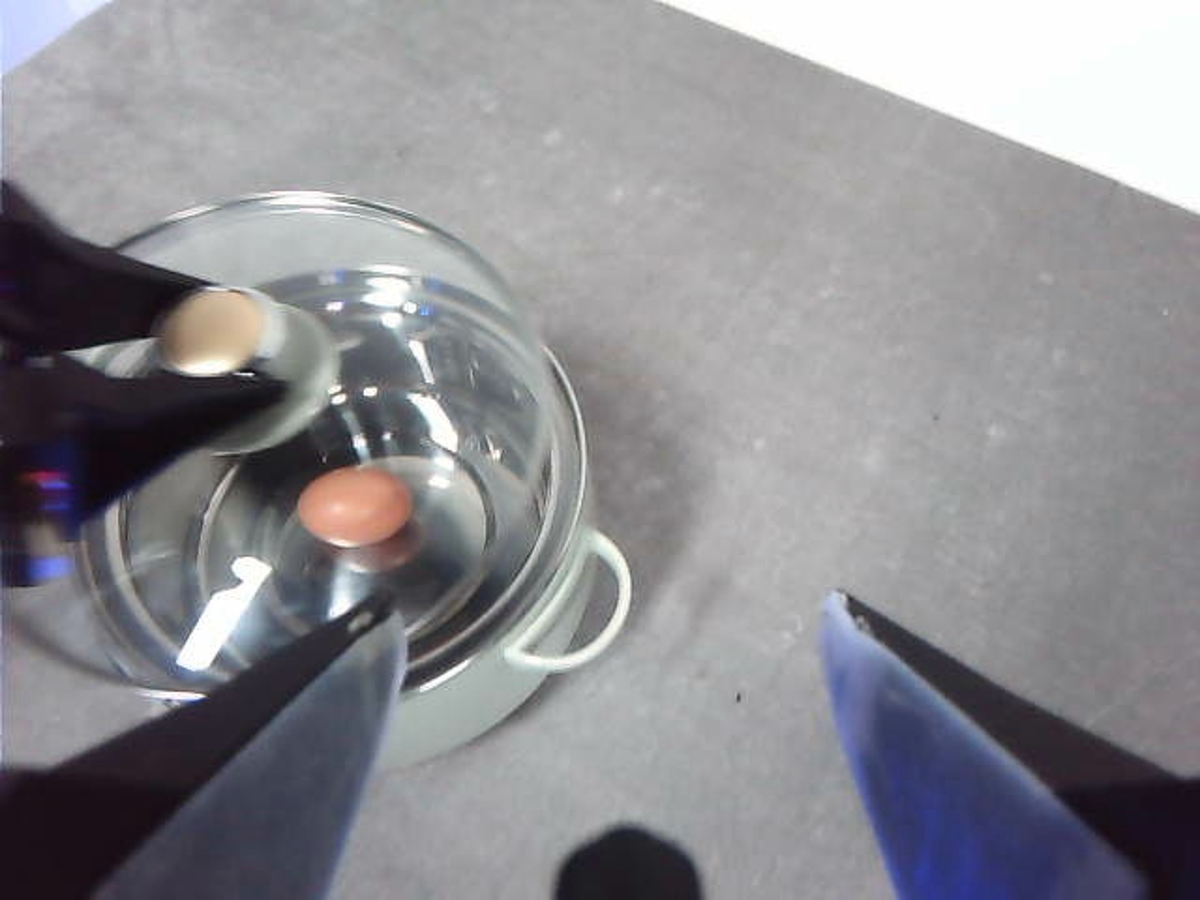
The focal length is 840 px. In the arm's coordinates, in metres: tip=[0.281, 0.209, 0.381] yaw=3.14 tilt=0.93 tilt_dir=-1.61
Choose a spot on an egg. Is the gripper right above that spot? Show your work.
Egg: at (359, 509)
Going straight down, the gripper lands at: (569, 863)
Error right in the image ~ -0.118 m
Error up in the image ~ 0.158 m
Image right, in the arm's axes = (cos(yaw), sin(yaw)) = (cos(3.14), sin(3.14)) = (-1.000, 0.002)
Image up, in the arm's axes = (-sin(yaw), cos(yaw)) = (-0.002, -1.000)
Move = error right * image right + error up * image up = -0.118 * (-1.000, 0.002) + 0.158 * (-0.002, -1.000) = (0.118, -0.158) m
Goal = tip + move = (0.281, 0.209) + (0.118, -0.158) = (0.399, 0.051) m
Length of the move = sqrt(0.118**2 + (-0.158)**2) = 0.197 m
Lined up (within 0.02 m)? 0.197 >= 0.02, so no
